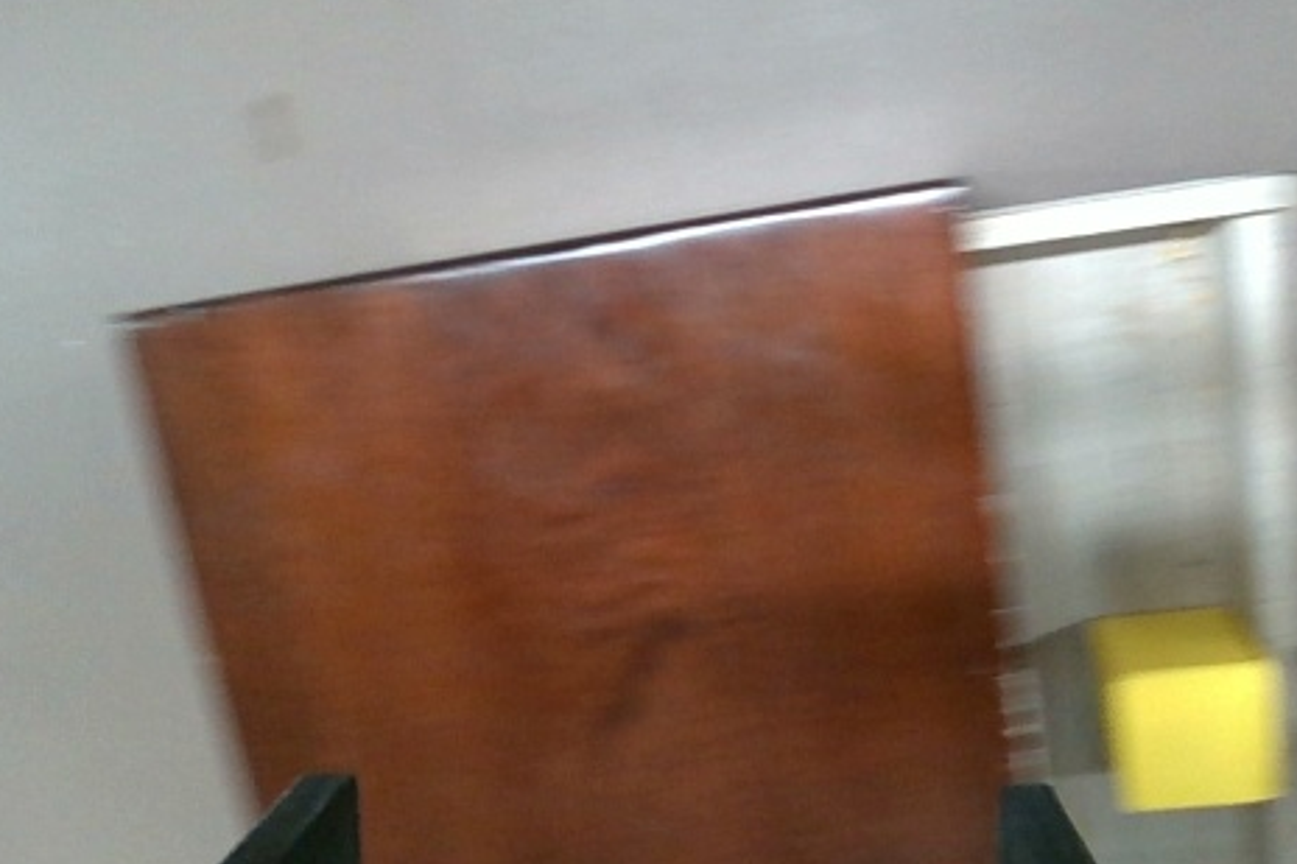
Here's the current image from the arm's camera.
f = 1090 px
Swinging the camera left or right: which one points it more away from the small bright yellow cube at (x=1192, y=683)? Answer: Left
If each half of the frame held a separate inventory, which half's inventory, left or right, would contain the small bright yellow cube at (x=1192, y=683)? Answer: Right
